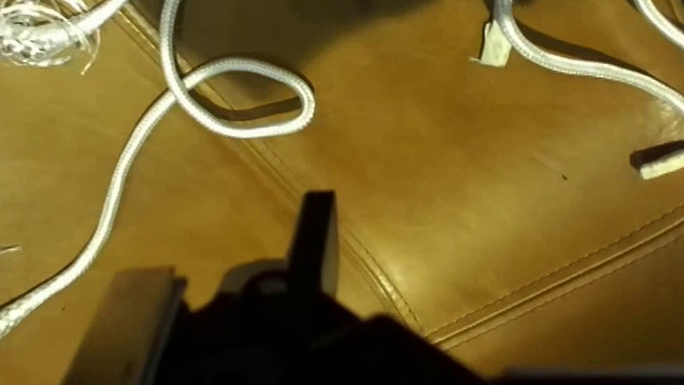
[request] How far from the camera would you say the surface at (498, 242) is?
[reply] About 383 mm
[request] Quick one: depth of the chair seat @ (461, 133)?
[reply] About 351 mm
[request] the depth at the surface at (138, 314)?
[reply] About 108 mm
[request] Give me the depth of the surface at (525, 209).
[reply] About 373 mm
[request] depth of the surface at (531, 88)
[reply] About 338 mm
[request] Camera distance of the surface at (278, 161)?
[reply] About 357 mm
